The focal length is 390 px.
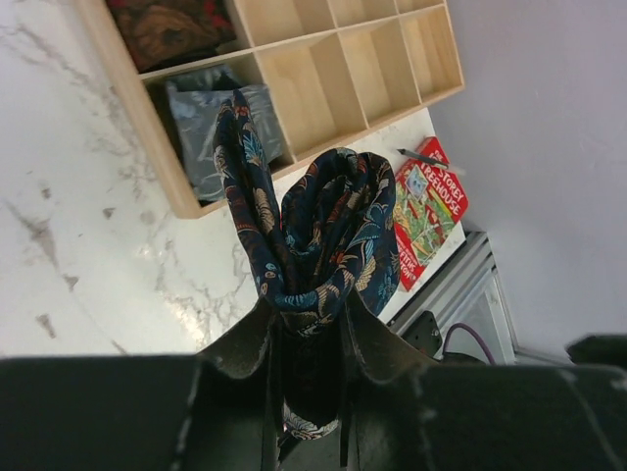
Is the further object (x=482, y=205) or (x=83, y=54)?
(x=482, y=205)

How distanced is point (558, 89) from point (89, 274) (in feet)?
1.906

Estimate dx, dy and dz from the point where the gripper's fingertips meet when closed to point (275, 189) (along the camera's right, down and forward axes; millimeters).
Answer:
(-45, -69, 266)

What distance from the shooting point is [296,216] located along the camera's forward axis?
141 mm

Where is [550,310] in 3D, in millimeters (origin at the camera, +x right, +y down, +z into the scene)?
(421, 134, 694)

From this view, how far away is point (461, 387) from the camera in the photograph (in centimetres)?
3.3

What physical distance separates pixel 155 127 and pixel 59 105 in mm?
76

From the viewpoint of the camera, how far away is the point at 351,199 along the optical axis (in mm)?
145

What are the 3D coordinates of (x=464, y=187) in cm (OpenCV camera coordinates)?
(25.7, -8.7, 67.6)

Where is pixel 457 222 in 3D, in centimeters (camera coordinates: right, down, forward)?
(21.4, -2.3, 59.5)

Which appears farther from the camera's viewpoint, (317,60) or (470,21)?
(470,21)

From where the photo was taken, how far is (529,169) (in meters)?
0.582

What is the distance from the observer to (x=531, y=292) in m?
0.701

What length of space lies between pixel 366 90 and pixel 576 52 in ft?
0.851

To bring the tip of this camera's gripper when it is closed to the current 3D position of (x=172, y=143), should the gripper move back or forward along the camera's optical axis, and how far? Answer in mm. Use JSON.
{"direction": "forward", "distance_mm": 162}

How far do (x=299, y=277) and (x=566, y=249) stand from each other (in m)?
0.633

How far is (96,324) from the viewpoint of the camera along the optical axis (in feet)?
1.027

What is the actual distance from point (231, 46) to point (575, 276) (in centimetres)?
62.0

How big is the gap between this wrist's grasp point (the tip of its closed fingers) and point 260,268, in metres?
0.038

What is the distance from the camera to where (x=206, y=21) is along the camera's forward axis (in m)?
0.299

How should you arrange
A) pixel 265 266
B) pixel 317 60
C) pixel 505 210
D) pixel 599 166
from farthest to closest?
pixel 505 210, pixel 599 166, pixel 317 60, pixel 265 266

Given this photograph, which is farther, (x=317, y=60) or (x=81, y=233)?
(x=317, y=60)

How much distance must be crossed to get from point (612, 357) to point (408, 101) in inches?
16.07

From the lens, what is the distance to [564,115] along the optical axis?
1.677 ft

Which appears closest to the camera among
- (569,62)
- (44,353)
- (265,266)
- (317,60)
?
(265,266)

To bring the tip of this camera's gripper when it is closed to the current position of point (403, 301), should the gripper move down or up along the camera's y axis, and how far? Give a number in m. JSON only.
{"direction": "down", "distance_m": 0.076}

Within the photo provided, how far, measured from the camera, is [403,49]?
0.473 m
